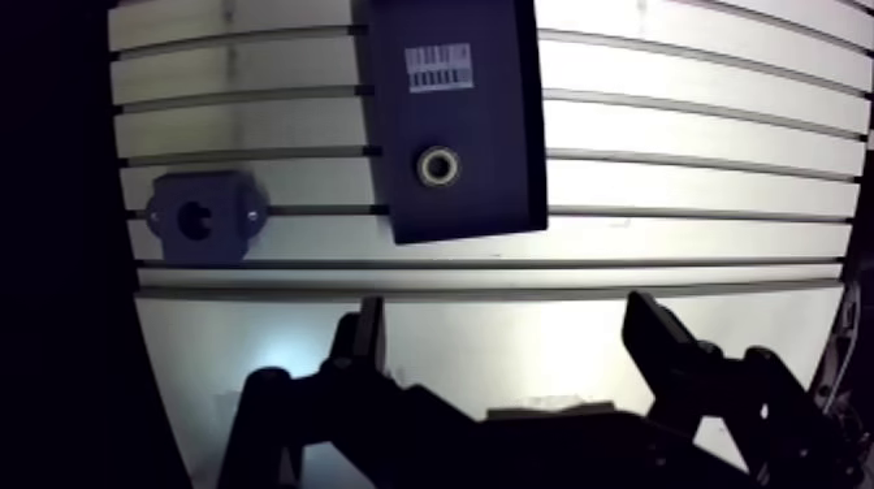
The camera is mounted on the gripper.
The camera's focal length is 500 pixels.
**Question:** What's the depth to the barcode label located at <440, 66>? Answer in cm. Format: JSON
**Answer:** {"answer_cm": 37.2}

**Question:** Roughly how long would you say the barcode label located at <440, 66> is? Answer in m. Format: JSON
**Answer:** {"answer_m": 0.053}

